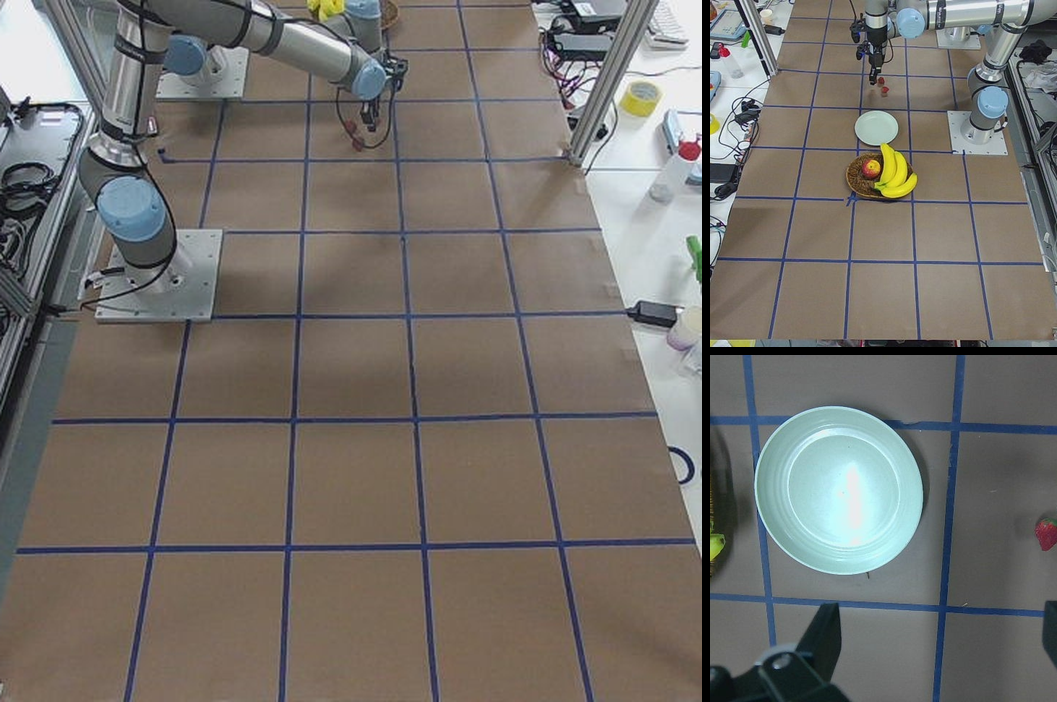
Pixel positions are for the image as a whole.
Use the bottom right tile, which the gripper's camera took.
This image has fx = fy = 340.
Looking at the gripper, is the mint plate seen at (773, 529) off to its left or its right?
Left.
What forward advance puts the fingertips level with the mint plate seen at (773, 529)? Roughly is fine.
Roughly 25 centimetres.
